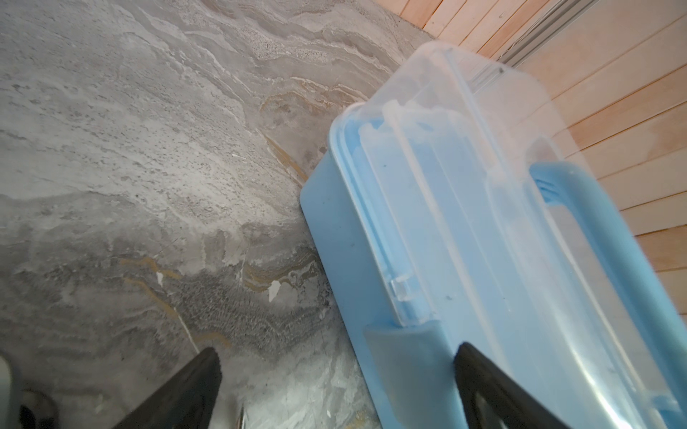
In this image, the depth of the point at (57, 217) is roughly 11.9 centimetres.
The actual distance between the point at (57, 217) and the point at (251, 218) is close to 9.2 centimetres.
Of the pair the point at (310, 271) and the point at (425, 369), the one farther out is the point at (310, 271).
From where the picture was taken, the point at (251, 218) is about 16.7 centimetres away.
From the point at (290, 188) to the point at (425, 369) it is 14.2 centimetres.
